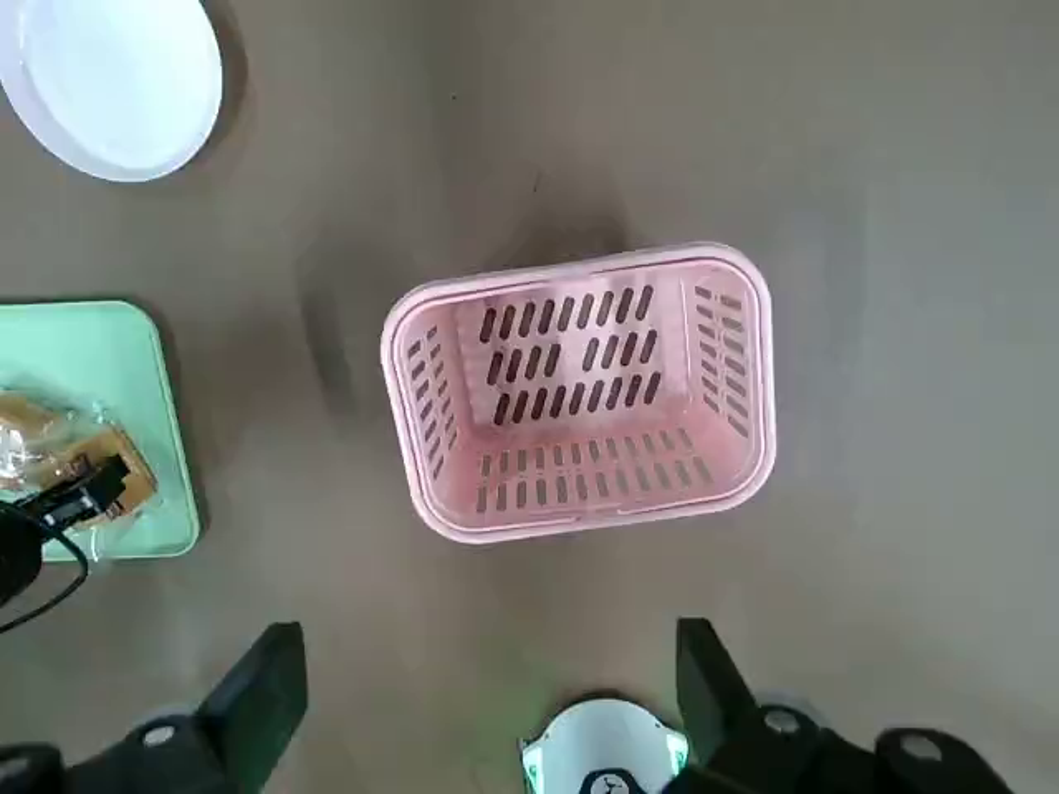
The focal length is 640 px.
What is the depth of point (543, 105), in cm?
54.3
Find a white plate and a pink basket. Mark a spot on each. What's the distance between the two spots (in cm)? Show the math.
White plate: pixel (111, 81), depth: about 54.0 cm
Pink basket: pixel (586, 396), depth: about 61.6 cm
Offset across the image: about 48.9 cm
Depth offset = 61.6 - 54.0 = 7.6 cm
Straight-line distance = sqrt(offset across the image^2 + depth offset^2) = sqrt(48.9^2 + 7.6^2) = 49.5 cm
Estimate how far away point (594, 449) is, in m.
0.591
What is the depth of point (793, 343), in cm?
59.9
